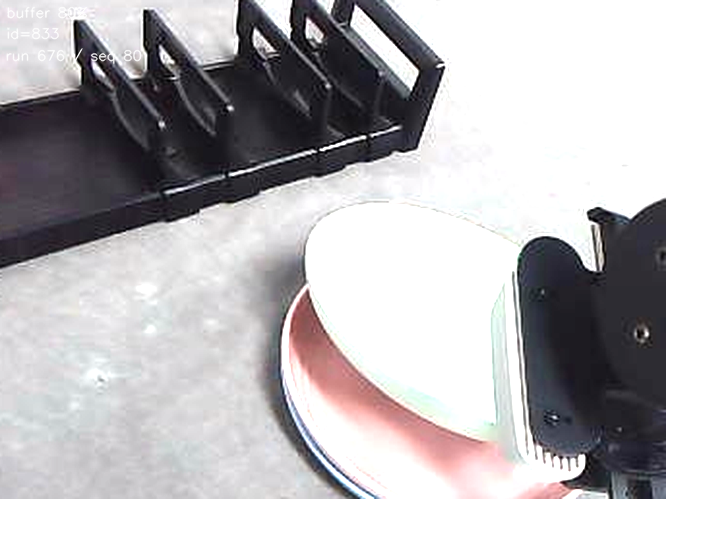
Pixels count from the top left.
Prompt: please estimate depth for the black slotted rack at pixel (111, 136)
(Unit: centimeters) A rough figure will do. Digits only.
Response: 62

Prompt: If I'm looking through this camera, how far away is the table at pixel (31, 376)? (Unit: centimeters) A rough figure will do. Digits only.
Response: 49

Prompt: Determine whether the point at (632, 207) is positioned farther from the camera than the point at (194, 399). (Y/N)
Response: Y

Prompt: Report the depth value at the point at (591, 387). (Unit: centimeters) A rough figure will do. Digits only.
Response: 27

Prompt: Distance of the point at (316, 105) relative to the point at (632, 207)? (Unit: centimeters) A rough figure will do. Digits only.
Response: 28

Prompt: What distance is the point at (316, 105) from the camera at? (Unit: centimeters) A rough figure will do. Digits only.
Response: 62

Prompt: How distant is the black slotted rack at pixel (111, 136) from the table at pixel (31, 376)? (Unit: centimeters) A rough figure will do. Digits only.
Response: 19

